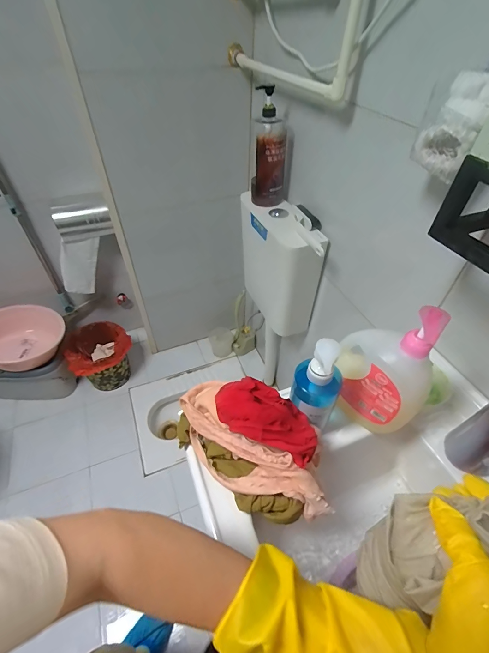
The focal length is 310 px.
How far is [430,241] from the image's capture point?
82.5 centimetres

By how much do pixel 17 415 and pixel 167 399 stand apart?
0.834 m

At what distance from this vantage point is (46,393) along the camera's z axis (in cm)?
157.2

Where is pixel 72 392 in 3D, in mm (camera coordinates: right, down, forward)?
(-883, 340, 1608)

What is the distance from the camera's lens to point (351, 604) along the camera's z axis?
0.288 meters

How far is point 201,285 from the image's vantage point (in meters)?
1.820

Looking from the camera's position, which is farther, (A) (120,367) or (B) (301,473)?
(A) (120,367)

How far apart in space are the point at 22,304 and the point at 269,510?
1618 mm

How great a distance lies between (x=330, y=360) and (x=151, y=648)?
1122 millimetres

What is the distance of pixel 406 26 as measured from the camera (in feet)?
1.743

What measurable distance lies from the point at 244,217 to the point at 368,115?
44.5 cm

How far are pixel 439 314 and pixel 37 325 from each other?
1.731 metres

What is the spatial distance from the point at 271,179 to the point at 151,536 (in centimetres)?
89.9

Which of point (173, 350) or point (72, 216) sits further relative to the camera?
point (173, 350)

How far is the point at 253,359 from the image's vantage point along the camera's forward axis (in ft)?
5.659

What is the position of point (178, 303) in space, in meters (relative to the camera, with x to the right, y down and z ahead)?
(-0.382, -0.133, 1.819)

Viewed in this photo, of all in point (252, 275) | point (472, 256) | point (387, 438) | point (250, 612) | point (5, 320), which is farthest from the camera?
point (5, 320)

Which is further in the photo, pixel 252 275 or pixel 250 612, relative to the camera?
pixel 252 275

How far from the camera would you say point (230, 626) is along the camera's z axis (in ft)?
0.842

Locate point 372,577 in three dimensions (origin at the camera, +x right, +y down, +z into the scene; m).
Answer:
(0.132, 0.257, 0.321)

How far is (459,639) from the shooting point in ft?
0.664

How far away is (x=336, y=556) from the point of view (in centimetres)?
52.3

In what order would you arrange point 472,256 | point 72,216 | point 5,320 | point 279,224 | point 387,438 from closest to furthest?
point 472,256
point 387,438
point 279,224
point 72,216
point 5,320
